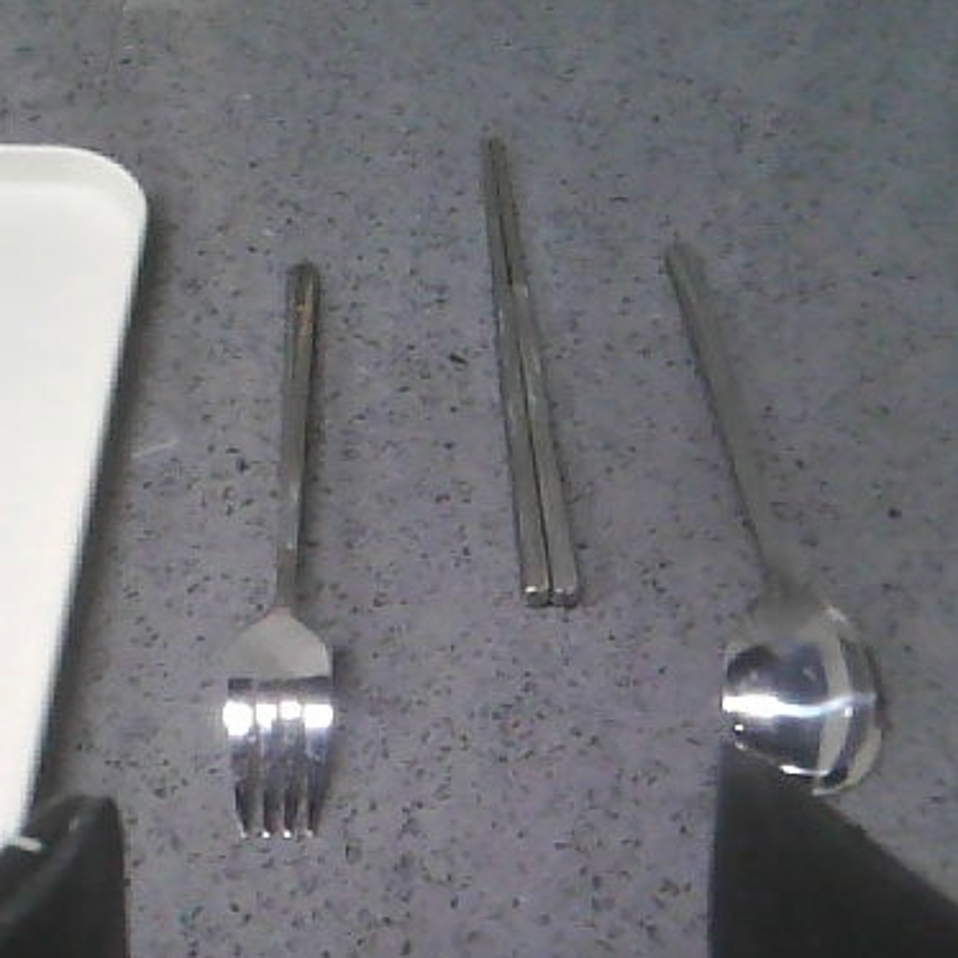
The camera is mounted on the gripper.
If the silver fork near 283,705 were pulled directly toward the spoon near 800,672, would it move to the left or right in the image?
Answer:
Right.
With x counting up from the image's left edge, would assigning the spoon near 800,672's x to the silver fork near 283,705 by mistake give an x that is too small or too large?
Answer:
Too large.
